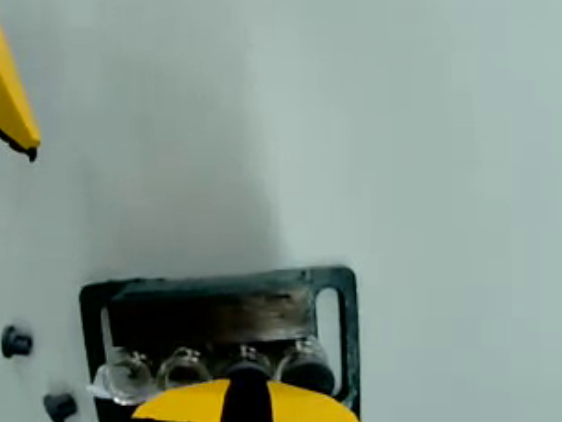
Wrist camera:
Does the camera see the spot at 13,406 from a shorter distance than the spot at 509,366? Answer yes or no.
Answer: Yes
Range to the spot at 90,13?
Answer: Approx. 7.3 inches
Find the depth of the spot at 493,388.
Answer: Approx. 7.8 inches
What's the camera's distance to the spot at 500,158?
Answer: Approx. 8.1 inches
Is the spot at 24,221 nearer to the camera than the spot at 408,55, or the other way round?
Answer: The spot at 24,221
